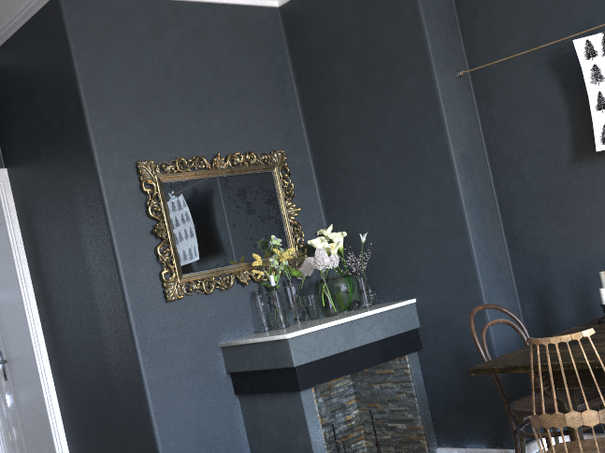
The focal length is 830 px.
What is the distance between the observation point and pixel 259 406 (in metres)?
4.50

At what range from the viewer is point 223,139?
490cm

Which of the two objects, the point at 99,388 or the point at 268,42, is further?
the point at 268,42

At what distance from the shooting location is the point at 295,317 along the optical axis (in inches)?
188

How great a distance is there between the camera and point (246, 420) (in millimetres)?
4604

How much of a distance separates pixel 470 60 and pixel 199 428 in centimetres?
253

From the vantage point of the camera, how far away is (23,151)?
496 cm

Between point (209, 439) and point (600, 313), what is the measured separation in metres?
2.19

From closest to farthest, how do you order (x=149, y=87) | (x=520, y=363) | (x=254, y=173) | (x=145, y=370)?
1. (x=520, y=363)
2. (x=145, y=370)
3. (x=149, y=87)
4. (x=254, y=173)

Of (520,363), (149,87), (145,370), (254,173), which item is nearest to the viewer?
(520,363)

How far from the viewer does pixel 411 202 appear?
475 centimetres

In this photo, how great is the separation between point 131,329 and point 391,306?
144cm

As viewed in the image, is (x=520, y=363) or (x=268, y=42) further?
(x=268, y=42)

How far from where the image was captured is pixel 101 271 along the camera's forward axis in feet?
14.6

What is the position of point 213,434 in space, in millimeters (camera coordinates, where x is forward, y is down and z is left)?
(4484, 1139, 485)

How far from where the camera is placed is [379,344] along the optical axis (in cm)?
460

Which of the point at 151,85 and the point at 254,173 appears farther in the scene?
the point at 254,173

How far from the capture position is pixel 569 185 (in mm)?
4322

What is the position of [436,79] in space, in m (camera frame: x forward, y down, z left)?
(4.52, -0.79, -0.72)

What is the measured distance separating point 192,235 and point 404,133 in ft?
4.36

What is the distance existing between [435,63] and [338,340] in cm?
158

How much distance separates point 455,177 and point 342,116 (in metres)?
0.92

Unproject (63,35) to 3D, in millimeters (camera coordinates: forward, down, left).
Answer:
(4412, -995, 1246)
